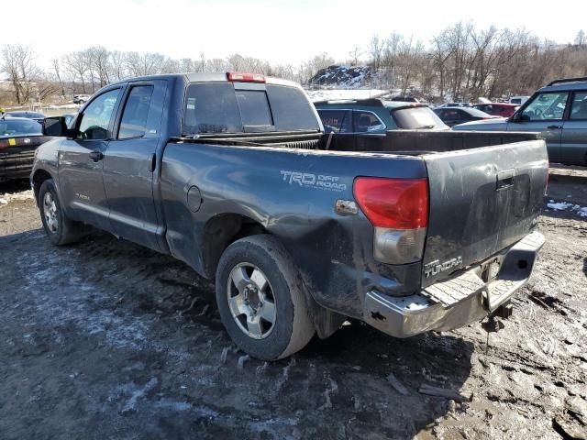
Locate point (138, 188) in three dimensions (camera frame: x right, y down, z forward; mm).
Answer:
(-1378, -281, 3828)

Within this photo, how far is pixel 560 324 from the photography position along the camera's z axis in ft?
11.5

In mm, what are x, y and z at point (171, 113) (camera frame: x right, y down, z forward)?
(-1004, -883, 3566)

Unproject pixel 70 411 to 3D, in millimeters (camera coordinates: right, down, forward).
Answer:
(-1337, 1145, 2584)

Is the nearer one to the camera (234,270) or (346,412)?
(346,412)

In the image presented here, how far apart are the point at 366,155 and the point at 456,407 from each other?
5.20 ft

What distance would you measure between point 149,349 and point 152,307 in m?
0.73

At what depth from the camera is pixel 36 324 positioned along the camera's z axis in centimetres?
361

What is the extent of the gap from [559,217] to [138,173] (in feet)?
20.9

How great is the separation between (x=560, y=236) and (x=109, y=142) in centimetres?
575

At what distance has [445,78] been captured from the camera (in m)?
55.0

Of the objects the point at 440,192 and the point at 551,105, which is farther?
the point at 551,105

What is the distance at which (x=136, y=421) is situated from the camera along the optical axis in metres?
2.49

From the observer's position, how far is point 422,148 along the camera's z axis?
416 cm

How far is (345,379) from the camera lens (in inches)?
111

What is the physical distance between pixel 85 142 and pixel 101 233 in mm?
1833

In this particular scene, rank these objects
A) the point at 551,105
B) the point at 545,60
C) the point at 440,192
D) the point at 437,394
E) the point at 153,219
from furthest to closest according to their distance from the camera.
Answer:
1. the point at 545,60
2. the point at 551,105
3. the point at 153,219
4. the point at 437,394
5. the point at 440,192

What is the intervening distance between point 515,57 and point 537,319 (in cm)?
5808

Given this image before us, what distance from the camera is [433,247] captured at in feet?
7.55

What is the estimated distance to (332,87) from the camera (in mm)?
77688

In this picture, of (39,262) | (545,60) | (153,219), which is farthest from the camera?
(545,60)

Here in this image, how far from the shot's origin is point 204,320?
3643mm

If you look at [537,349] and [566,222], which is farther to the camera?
[566,222]
